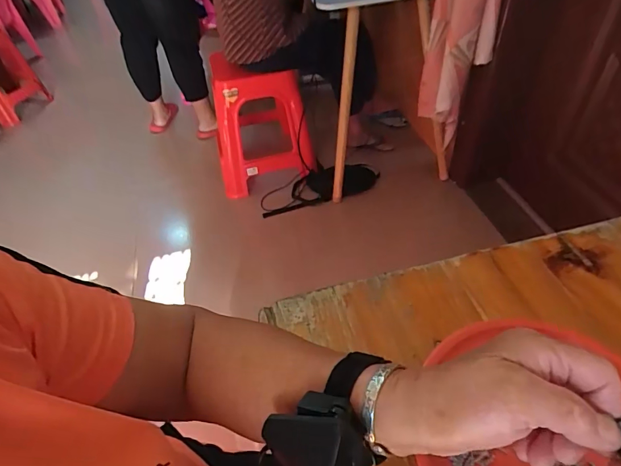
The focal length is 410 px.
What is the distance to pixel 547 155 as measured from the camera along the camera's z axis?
60.71 inches

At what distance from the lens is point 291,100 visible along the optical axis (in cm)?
144.7

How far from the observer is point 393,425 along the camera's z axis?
23.7 centimetres

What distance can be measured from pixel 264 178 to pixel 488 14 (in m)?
0.956

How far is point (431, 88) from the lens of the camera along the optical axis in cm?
144.9

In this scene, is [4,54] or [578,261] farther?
[4,54]

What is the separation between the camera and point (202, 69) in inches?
70.26

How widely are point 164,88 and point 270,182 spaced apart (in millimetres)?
734

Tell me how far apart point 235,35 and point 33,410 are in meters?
1.380

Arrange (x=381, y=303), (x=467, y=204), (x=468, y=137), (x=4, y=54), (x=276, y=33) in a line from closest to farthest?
(x=381, y=303)
(x=276, y=33)
(x=468, y=137)
(x=467, y=204)
(x=4, y=54)

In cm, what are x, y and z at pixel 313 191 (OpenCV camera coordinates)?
(1.1, -17.0, 170.5)

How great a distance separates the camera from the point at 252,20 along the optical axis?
50.77 inches

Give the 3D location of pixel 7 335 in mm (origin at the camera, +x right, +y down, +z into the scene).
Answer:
(-161, 54, 219)

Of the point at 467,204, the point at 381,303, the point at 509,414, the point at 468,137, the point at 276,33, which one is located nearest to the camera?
the point at 509,414

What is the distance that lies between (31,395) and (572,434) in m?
0.276

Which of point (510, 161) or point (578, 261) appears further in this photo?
point (510, 161)

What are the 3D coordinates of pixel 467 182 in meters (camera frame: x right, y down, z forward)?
(0.642, -0.205, 1.683)

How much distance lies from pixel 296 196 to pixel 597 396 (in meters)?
1.480

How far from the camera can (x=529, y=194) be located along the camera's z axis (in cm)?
160.0

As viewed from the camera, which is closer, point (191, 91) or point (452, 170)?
point (452, 170)

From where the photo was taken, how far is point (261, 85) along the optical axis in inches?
56.02

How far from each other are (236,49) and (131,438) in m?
1.377

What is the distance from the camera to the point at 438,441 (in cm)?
22.5
